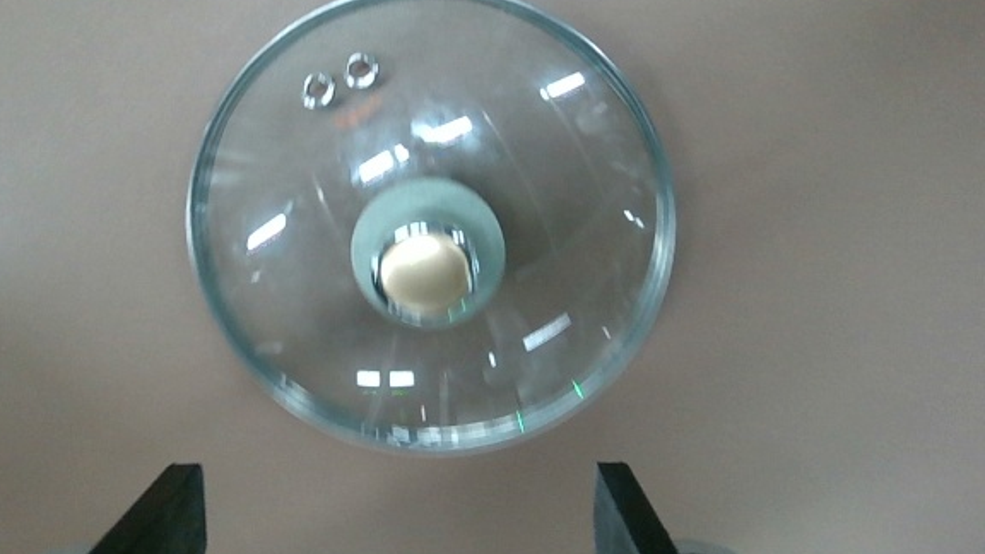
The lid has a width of 9.3in.
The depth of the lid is 11.7in.
